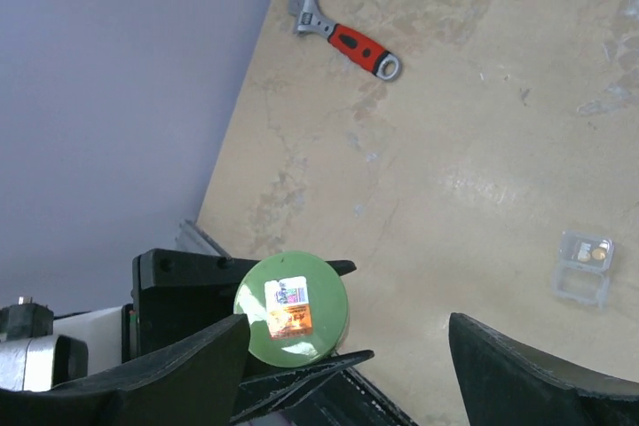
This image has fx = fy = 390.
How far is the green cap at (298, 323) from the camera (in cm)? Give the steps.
True size ≈ 4.9 cm
Edges: (272, 257), (313, 362)
Size in pixels = √((313 − 272)² + (362 − 257)²) = 113 px
Depth = focal length × true size / size in pixels = 390 × 4.9 / 113 = 16.9 cm
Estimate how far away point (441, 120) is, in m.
0.44
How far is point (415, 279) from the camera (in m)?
0.45
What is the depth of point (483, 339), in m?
0.11
